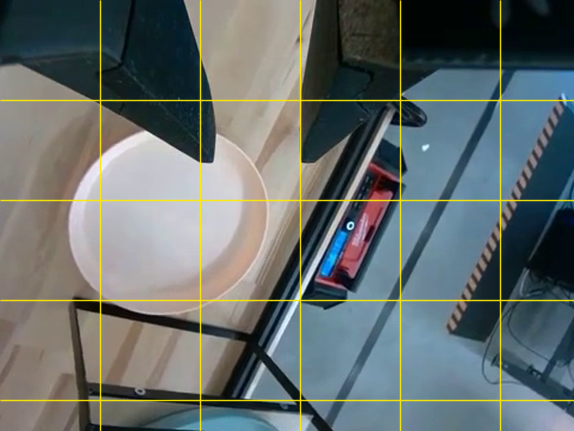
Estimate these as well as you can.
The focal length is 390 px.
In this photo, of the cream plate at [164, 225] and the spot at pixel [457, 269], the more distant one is the spot at pixel [457, 269].
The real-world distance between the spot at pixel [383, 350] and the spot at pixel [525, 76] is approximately 1.6 meters.
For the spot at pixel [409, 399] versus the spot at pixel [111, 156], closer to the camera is the spot at pixel [111, 156].
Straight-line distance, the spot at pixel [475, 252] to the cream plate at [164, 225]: 2.2 meters.
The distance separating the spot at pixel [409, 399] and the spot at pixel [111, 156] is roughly 2.4 meters.
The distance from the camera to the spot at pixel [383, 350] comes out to 2.0 meters.
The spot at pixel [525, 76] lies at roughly 1.9 meters from the camera.
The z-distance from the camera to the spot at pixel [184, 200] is 0.4 meters.
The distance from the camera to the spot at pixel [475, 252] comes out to 2.2 meters.
